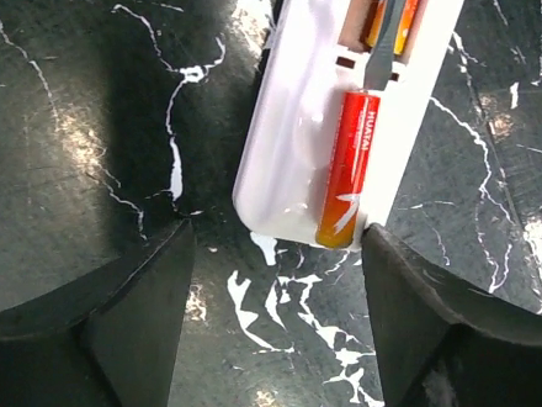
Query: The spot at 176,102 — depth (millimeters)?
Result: Around 143 millimeters
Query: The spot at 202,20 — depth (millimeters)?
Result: Around 136 millimeters
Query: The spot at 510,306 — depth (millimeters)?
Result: Around 86 millimeters
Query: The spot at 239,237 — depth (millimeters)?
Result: Around 160 millimeters
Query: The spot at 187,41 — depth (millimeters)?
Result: Around 137 millimeters
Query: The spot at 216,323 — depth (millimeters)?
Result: Around 170 millimeters
